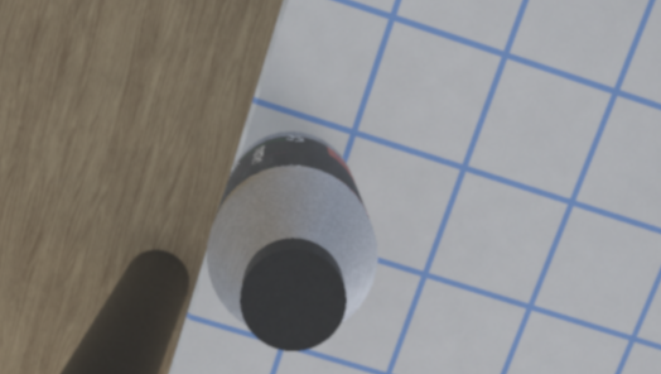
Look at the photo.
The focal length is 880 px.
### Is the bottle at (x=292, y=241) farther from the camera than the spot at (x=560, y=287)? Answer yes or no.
no

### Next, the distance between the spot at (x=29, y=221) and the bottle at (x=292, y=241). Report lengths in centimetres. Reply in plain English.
approx 102.3 centimeters

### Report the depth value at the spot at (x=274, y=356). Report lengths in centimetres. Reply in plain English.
Around 40.6 centimeters.

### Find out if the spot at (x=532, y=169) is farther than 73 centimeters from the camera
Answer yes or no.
no

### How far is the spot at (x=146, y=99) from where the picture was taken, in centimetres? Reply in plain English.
Looks like 117.0 centimeters.

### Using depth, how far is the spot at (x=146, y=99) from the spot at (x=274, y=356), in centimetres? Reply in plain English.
Around 81.7 centimeters.

